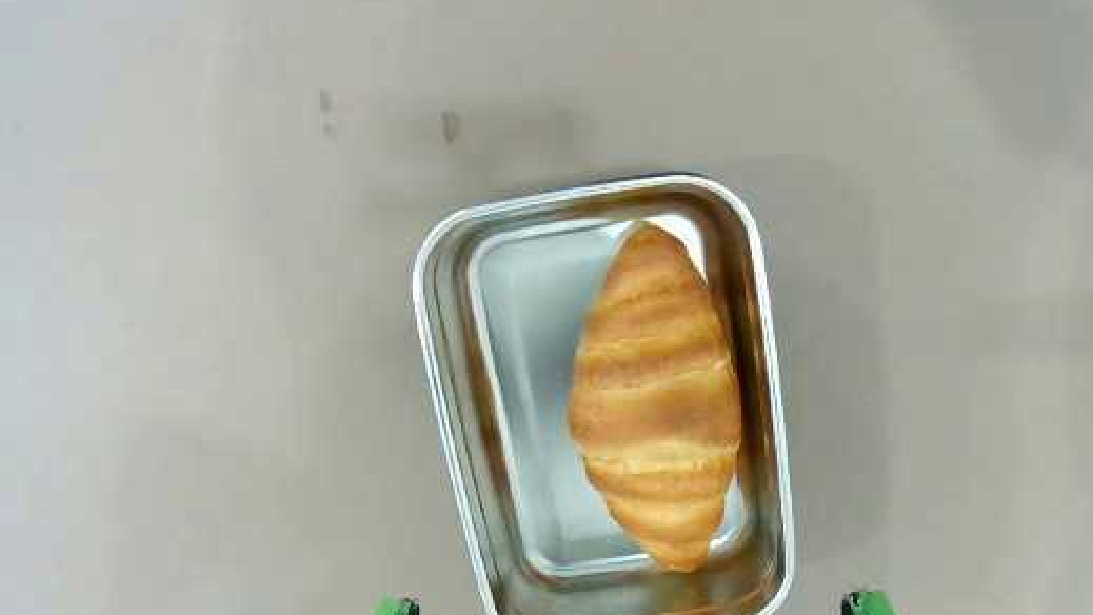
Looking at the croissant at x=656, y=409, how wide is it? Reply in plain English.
0.065 meters, roughly.
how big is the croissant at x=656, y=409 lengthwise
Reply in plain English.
0.138 meters or so.
